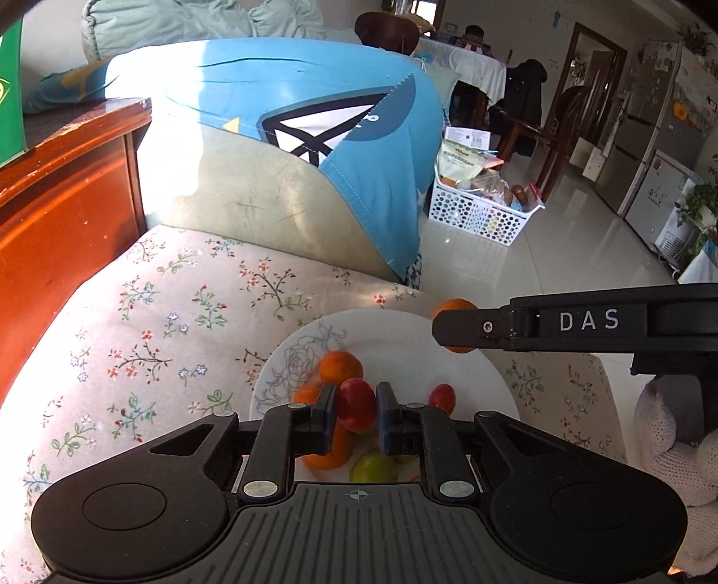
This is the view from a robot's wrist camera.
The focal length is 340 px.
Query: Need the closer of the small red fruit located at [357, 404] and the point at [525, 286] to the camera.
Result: The small red fruit located at [357, 404].
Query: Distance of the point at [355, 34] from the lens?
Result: Close to 131.7 centimetres.
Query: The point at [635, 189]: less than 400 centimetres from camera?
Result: yes
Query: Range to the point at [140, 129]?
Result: 27.1 centimetres from the camera.
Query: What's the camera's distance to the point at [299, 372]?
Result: The point at [299, 372] sits about 24.5 centimetres away.
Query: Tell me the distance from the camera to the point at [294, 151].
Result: Looks like 26.9 centimetres.
